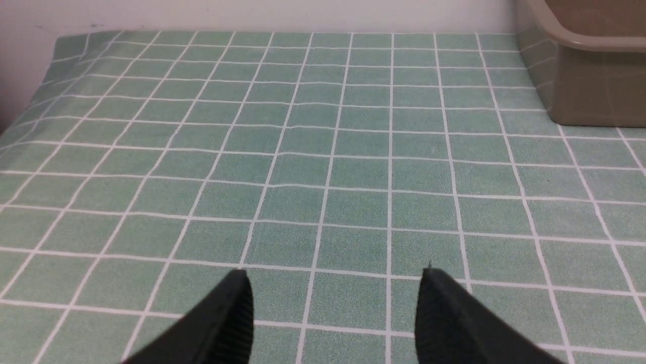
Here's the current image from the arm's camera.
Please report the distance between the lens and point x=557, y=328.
Approx. 254 mm
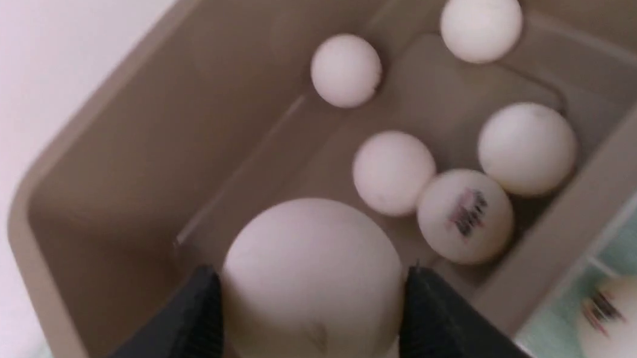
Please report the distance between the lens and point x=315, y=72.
Approx. 316 mm
